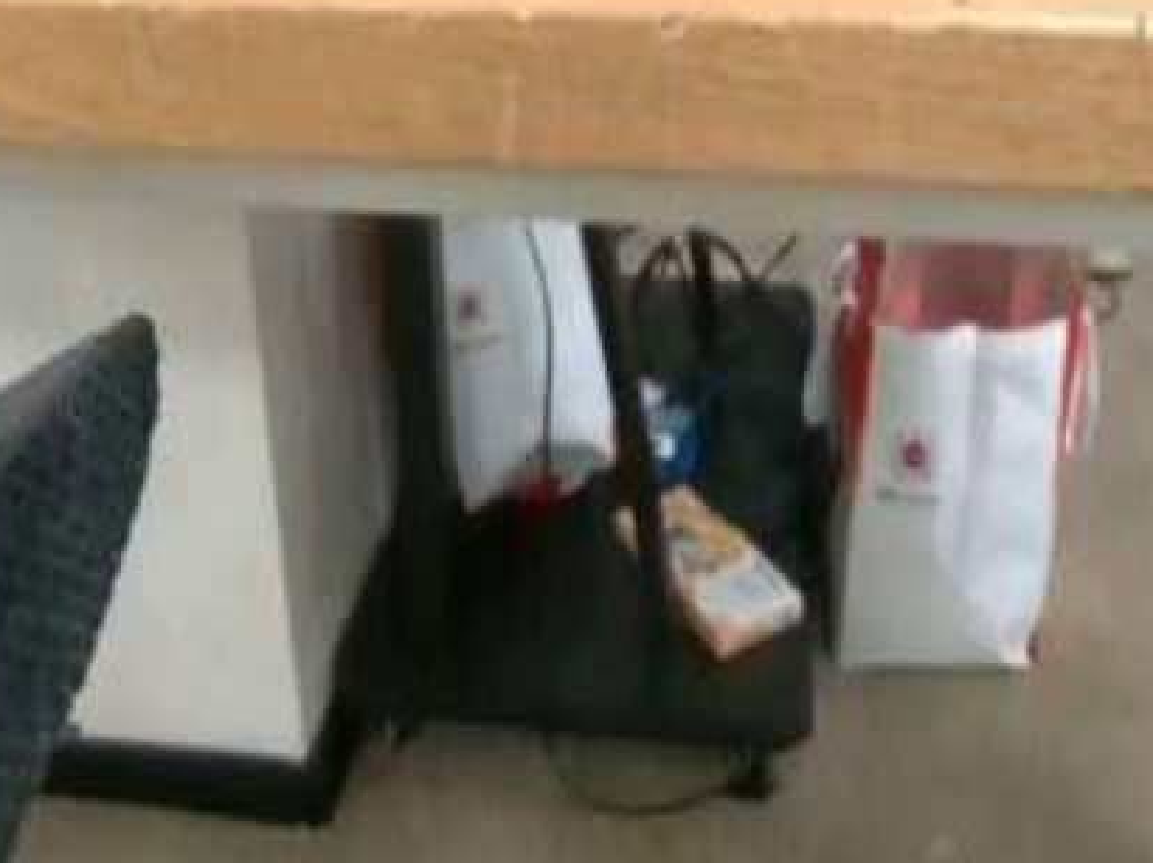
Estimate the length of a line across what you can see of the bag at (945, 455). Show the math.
Real size ≈ 19.9 cm
Edge pixels: (842, 455), (1064, 455)
Size in the image = 1064 - 842 = 222 px
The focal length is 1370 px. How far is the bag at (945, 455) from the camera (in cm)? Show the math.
Distance from the camera = focal length × real size / size in the image = 1370 × 19.9 / 222 = 122.8 cm
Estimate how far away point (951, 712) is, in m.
1.25
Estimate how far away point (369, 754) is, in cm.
123.9
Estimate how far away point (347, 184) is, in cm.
24.8
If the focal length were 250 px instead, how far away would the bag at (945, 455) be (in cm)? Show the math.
Distance from the camera = focal length × real size / size in the image = 250 × 19.9 / 222 = 22.4 cm
